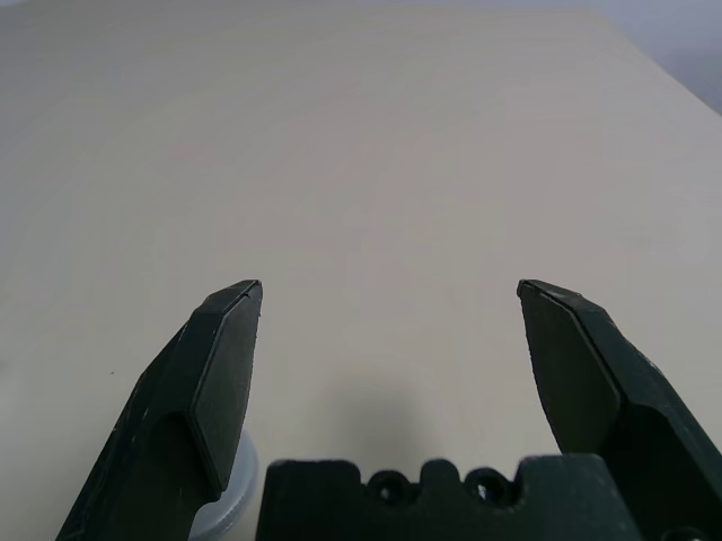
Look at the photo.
Which is nearer to us in this shot, pixel <133, 488> or pixel <44, 438>?
pixel <133, 488>

Which is nearer to us in this shot, pixel <80, 356> or pixel <454, 506>?
pixel <454, 506>

Which is nearer to us in this shot, pixel <412, 440> or pixel <432, 510>?
pixel <432, 510>

What's the distance to pixel <147, 476> from the camera position (cm)? Number only.
7.0

how far away is pixel <432, 510> from pixel <147, 476>
Give it in cm. Number only.
4.5

